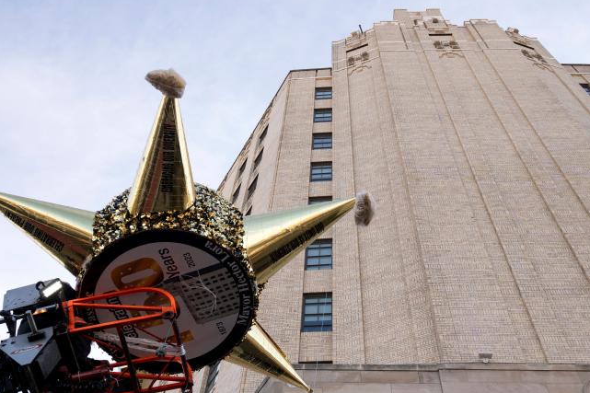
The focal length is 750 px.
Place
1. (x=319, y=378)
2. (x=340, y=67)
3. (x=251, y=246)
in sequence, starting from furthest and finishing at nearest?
(x=340, y=67) > (x=319, y=378) > (x=251, y=246)

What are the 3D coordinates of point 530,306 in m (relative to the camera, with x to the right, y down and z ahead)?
(7.37, 3.43, 23.63)

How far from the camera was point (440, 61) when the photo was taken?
4622 cm

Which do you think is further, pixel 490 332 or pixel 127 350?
pixel 490 332

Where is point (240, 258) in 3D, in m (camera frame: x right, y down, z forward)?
(-0.97, 1.10, 13.34)

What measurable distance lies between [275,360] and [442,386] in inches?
243

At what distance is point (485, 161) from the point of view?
109ft

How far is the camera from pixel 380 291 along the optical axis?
84.1 ft

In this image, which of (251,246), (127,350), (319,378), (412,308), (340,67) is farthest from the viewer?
(340,67)

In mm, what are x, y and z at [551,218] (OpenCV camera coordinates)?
(9703, 843, 28714)

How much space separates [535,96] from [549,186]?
36.0 feet

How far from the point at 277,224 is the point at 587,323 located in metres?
12.6

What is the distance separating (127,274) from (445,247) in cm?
1604

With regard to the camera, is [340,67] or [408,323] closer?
[408,323]

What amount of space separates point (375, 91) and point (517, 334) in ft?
74.0

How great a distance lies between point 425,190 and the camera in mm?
30855

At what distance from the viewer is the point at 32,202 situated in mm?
14692

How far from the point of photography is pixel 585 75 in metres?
52.5

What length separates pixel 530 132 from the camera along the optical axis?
3607cm

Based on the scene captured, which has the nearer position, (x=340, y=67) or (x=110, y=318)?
(x=110, y=318)

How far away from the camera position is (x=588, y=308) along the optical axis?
23.5 metres

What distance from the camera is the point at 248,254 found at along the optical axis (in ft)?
45.3

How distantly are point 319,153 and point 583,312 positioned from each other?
17.1m
